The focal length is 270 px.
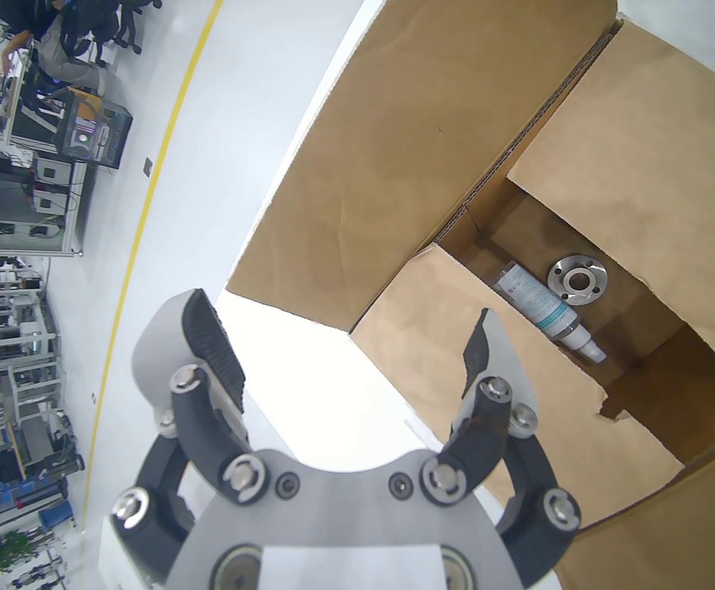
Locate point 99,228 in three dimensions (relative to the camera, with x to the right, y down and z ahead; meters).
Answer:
(-2.346, -0.653, 2.391)

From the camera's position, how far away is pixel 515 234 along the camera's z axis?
0.32 m

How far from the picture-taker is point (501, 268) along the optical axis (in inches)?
12.68

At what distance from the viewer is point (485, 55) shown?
14.2cm

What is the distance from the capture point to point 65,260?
9.782 feet

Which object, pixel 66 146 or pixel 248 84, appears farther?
pixel 66 146

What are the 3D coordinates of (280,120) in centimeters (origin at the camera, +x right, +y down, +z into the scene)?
(-33.0, -86.4, 127.6)

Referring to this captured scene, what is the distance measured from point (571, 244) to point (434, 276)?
0.20 metres

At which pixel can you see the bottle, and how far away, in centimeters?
[546, 311], 27.8 centimeters

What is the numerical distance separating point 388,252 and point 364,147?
8.1 centimetres

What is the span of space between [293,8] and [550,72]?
168.9 centimetres

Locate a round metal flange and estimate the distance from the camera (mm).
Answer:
(576, 278), 290 mm

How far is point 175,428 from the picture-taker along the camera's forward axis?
0.07 metres

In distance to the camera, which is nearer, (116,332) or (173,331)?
(173,331)

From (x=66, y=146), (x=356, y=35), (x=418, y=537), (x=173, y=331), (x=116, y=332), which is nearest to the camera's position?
(x=418, y=537)

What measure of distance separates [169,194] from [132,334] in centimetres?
123.3

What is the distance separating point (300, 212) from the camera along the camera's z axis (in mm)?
175

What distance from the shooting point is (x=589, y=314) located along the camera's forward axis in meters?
0.29

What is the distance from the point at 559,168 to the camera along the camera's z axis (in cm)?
18.6
